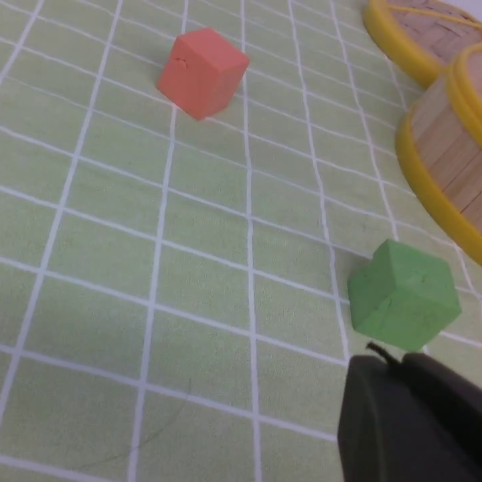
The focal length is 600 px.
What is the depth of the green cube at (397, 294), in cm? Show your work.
Physical size ~ 5.3 cm
Endpoints: (350, 275), (456, 318)
Size in the image = sqrt((456 - 350)**2 + (318 - 275)**2) = 114 px
Distance from the camera = focal length * physical size / size in the image = 600 * 5.3 / 114 = 27.9 cm
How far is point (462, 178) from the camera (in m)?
0.38
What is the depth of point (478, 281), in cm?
36.6
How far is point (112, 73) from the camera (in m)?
0.37
